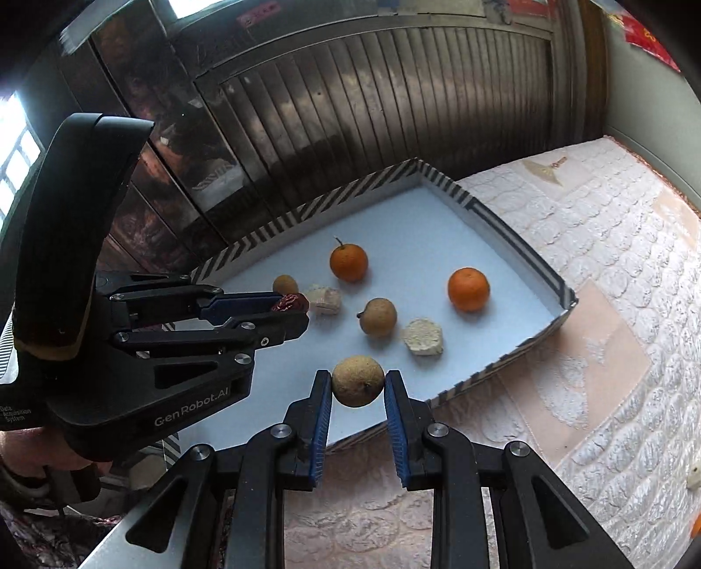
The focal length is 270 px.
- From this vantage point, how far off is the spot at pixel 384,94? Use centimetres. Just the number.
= 26.9
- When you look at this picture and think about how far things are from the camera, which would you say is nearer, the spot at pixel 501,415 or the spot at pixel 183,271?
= spot at pixel 501,415
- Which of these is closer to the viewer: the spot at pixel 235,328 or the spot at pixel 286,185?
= spot at pixel 235,328
